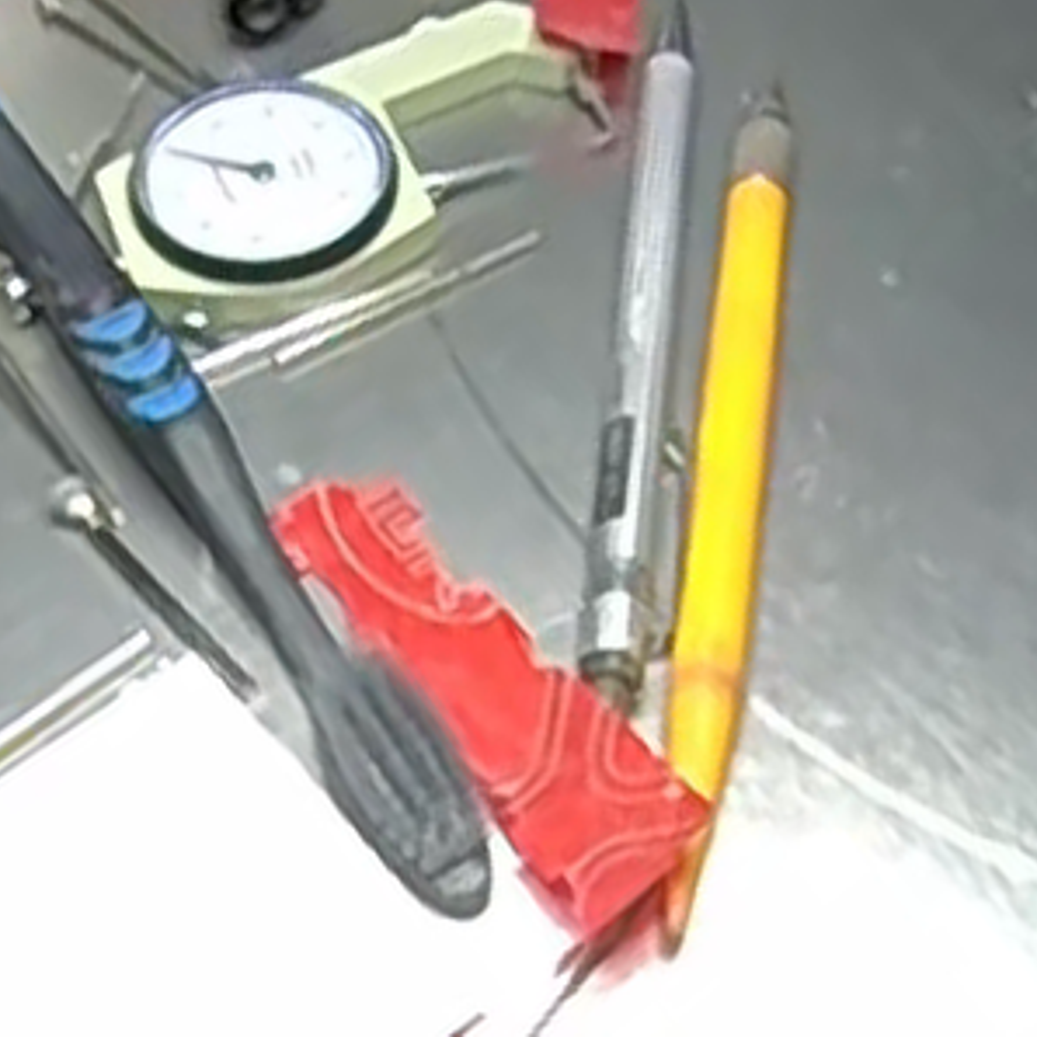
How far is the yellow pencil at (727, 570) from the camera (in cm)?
29.8
